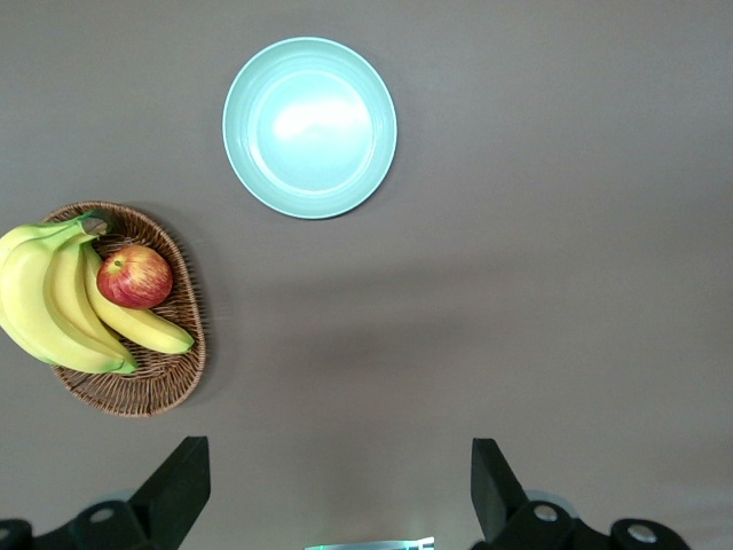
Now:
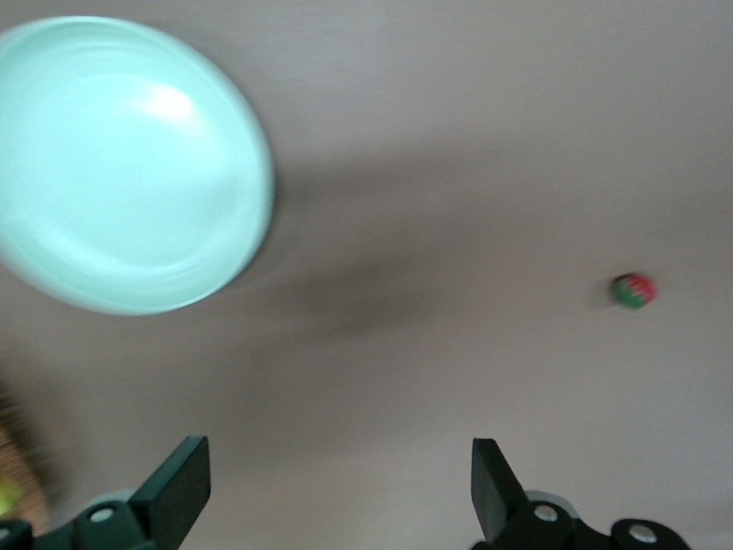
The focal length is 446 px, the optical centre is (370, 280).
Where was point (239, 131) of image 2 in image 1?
[381, 110]
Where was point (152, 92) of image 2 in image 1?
[332, 85]
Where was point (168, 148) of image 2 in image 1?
[334, 119]
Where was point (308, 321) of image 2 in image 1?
[400, 246]
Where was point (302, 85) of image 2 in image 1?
[419, 90]
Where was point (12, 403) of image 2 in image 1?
[196, 280]
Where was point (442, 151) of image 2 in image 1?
[501, 139]
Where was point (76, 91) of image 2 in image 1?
[289, 80]
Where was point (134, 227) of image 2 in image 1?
[303, 166]
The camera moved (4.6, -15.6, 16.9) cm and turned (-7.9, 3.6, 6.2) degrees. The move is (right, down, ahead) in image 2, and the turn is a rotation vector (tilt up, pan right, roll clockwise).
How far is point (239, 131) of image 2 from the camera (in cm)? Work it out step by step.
In image 1: (381, 110)
Lens distortion: small
Without the rotation = (381, 110) rotated by (7.9, -3.6, -6.2) degrees = (330, 36)
Disparity in y = 36 - 131 = -95 px
Pixels from centre = 36 - 280 = -244 px
Depth = (focal length * move down - pixels from centre * move ahead) / disparity = (446 * (-15.6) - (-244) * 16.9) / (-95) = (-6957.6 - (-4123.6)) / (-95) = -2834 / (-95) = 29.8 cm
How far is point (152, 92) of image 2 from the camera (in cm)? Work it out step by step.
In image 1: (332, 85)
Lens distortion: small
Without the rotation = (332, 85) rotated by (7.9, -3.6, -6.2) degrees = (273, 12)
Disparity in x = 273 - 152 = 121 px
Pixels from centre = 273 - 370 = -97 px
Depth = (focal length * move right - pixels from centre * move ahead) / disparity = (446 * 4.6 - (-97) * 16.9) / 121 = (2051.6 - (-1639.3)) / 121 = 3690.9 / 121 = 30.5 cm
